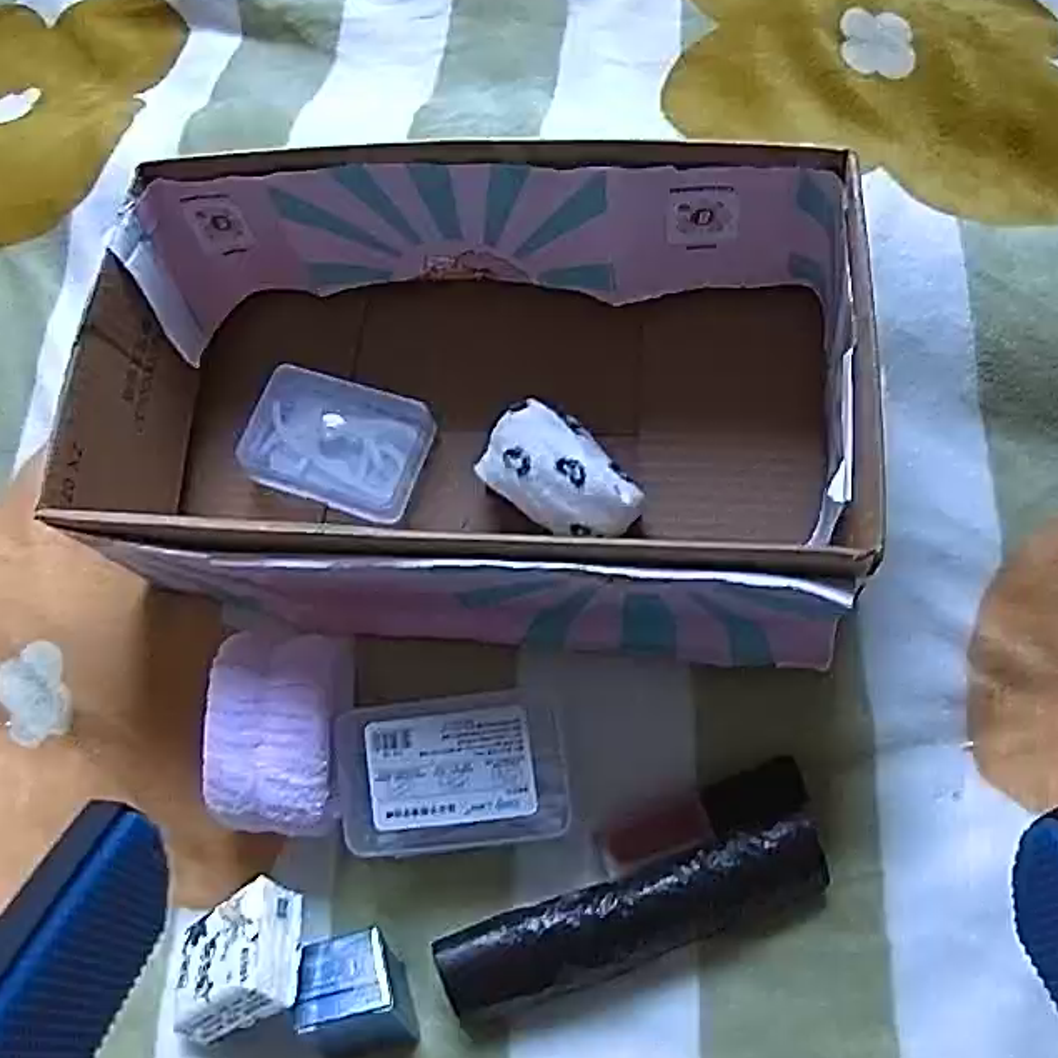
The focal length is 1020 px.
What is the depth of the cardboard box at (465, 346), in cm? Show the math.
Actual size ≈ 20.6 cm
Opposite edges: (456, 637), (473, 141)
Size in pixels = √((473 − 456)² + (637 − 141)²) = 496 px
Depth = focal length × actual size / size in pixels = 1020 × 20.6 / 496 = 42.4 cm
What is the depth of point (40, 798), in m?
0.401
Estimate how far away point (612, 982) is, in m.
0.358
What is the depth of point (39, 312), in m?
0.508
